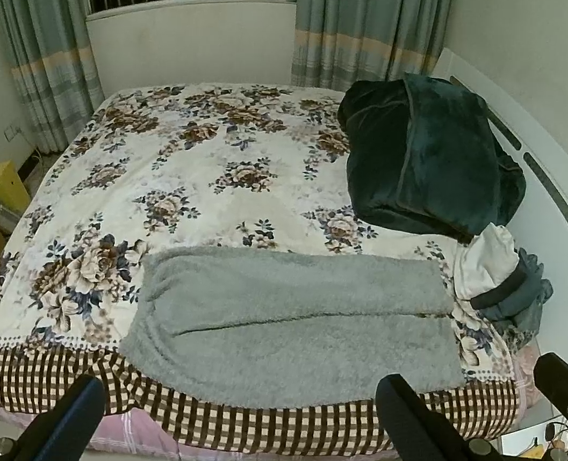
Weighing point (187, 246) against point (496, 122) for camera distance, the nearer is point (187, 246).
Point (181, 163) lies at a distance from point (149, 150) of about 0.19 m.
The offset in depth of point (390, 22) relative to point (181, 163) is 0.41 m.
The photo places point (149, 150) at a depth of 1.28 m.
